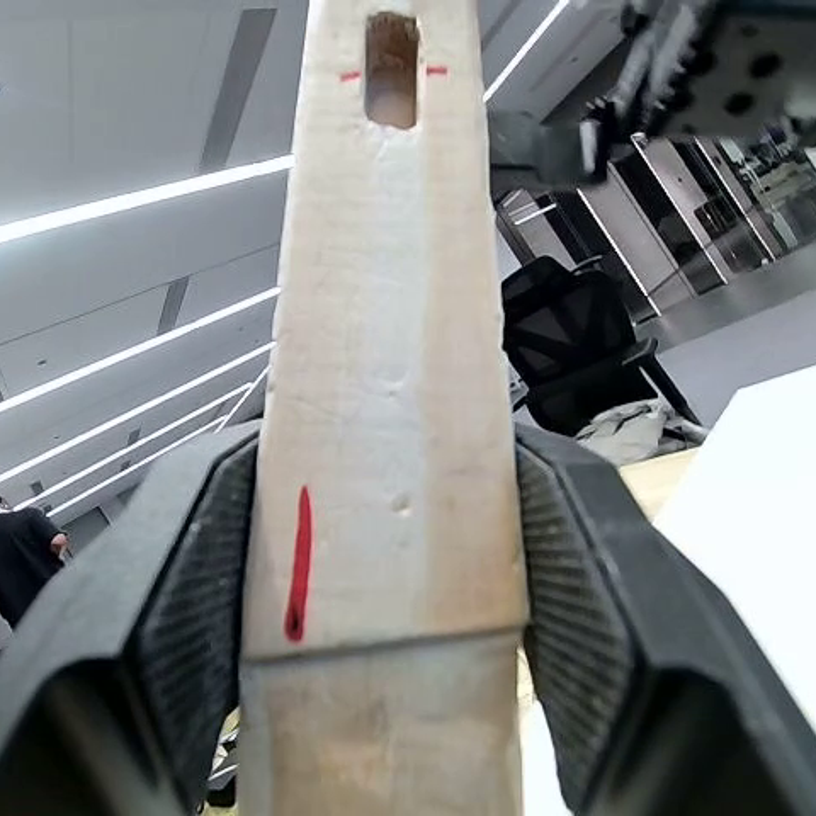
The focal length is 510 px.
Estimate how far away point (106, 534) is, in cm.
6.1
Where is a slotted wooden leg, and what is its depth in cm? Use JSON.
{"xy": [383, 621], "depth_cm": 6.9}
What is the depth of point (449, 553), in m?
0.072
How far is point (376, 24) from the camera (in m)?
0.104
